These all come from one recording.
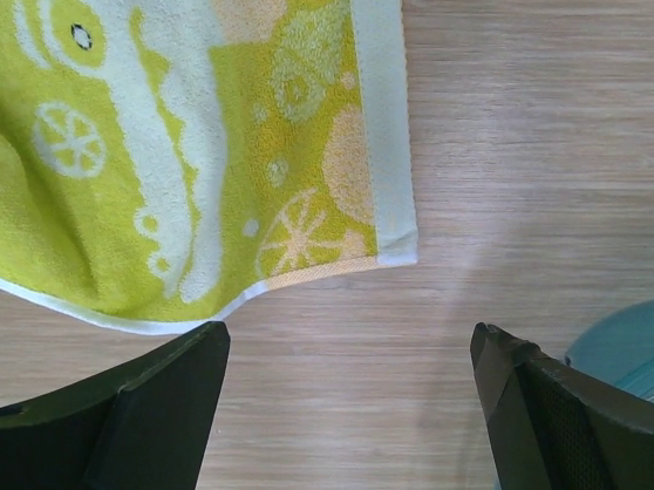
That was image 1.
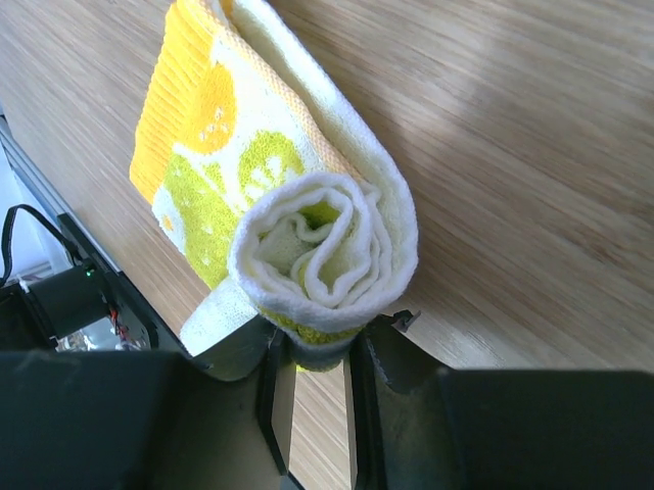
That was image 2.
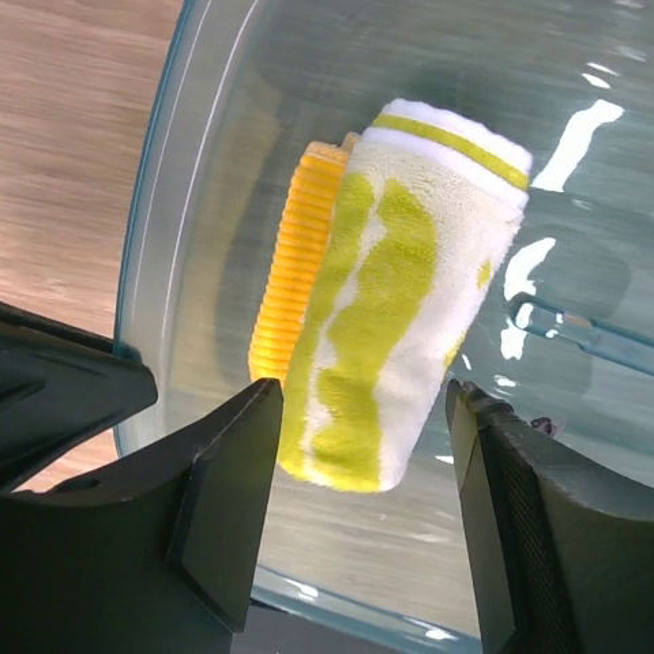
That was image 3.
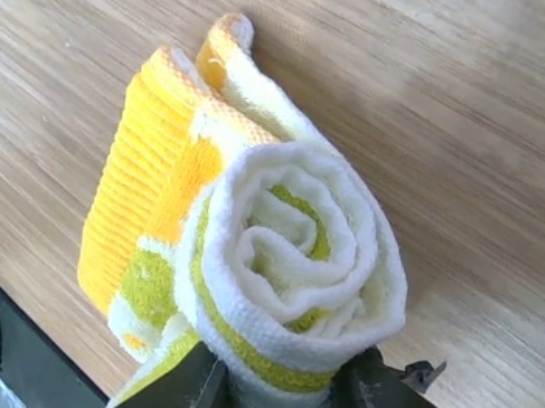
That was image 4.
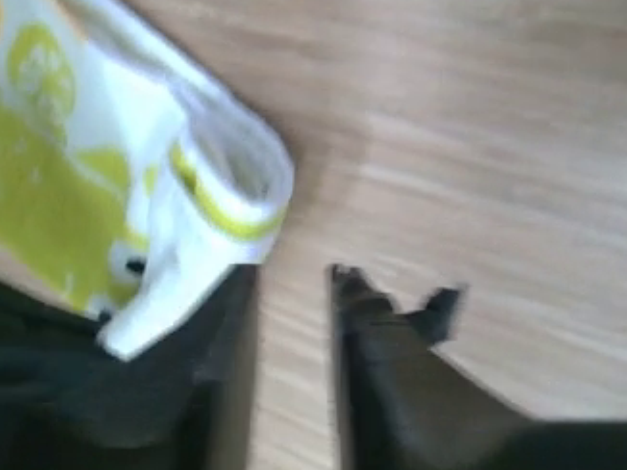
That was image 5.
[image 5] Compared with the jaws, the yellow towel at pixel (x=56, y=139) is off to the left.
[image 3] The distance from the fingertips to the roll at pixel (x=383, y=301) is 3.0 centimeters.
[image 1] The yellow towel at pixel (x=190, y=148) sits 11.5 centimeters from the gripper's fingertips.
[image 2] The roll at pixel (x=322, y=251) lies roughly 5.2 centimeters from the fingertips.
